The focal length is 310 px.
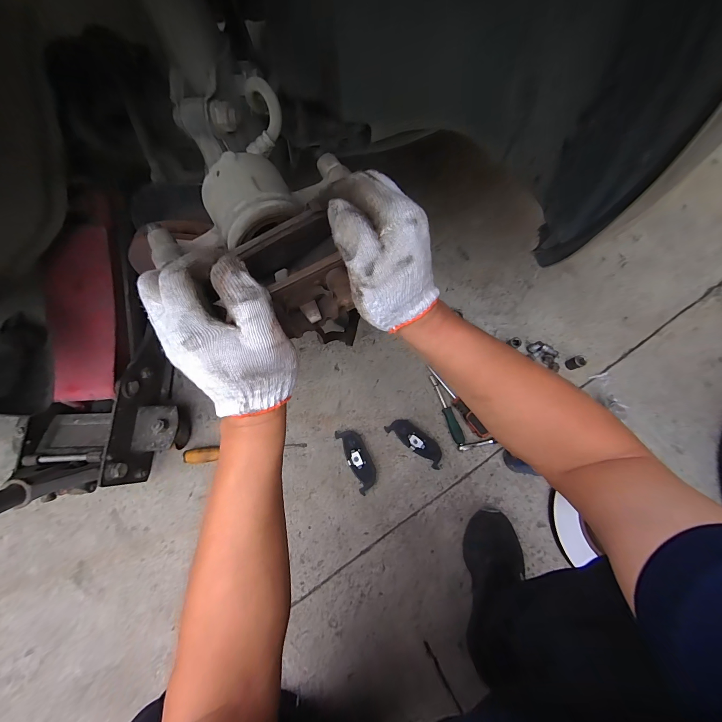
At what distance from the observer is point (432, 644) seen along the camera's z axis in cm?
59.4

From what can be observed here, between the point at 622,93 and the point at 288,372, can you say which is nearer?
the point at 288,372

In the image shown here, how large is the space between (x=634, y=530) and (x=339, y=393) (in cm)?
56.7

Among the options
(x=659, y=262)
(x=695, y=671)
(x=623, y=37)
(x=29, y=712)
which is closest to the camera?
(x=695, y=671)

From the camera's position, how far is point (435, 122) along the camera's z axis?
1.691ft

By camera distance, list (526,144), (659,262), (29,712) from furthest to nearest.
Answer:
(659,262) > (29,712) > (526,144)

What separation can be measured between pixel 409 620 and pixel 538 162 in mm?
820

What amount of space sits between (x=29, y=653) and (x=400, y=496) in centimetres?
77.5

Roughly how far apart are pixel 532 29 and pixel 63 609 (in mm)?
1205

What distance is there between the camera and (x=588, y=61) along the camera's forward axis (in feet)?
1.074

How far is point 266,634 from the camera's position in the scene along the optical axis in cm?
26.2

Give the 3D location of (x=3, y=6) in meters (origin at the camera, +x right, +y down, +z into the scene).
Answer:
(-0.395, -0.392, 0.347)

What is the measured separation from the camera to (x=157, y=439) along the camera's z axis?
25.15 inches

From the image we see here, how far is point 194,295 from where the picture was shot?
0.720 ft

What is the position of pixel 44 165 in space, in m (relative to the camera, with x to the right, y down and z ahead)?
(-0.465, -0.287, 0.461)

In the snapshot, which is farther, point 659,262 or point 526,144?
point 659,262

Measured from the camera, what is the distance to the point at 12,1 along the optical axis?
0.344 meters

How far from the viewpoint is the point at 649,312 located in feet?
2.604

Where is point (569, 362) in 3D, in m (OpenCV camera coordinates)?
(0.496, 0.003, 0.744)

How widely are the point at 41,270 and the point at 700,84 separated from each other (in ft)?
2.906

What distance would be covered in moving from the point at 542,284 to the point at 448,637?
0.812m

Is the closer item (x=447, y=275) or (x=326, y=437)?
(x=326, y=437)

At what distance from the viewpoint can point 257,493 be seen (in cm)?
25.7
